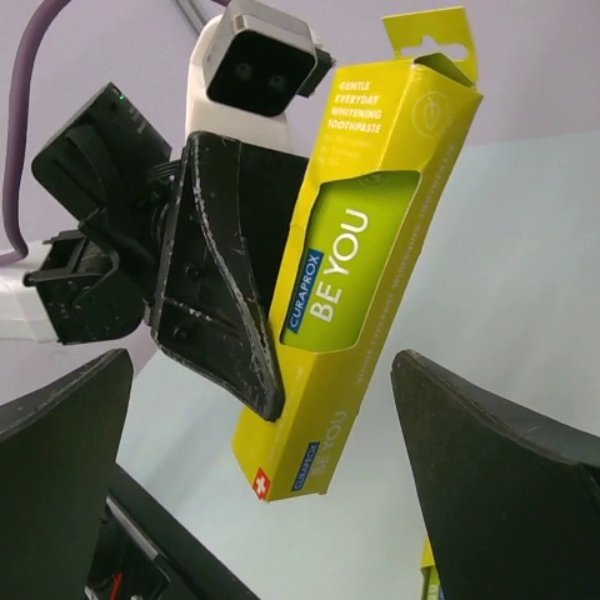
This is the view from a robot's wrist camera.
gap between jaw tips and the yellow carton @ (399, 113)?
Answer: 8.3 cm
